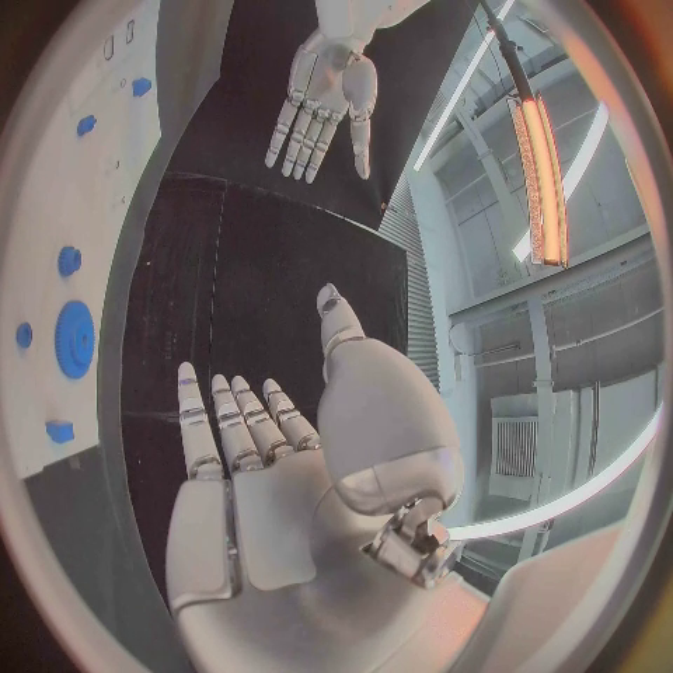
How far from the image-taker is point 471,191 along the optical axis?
194.9 cm

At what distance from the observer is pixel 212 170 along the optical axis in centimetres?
56.5
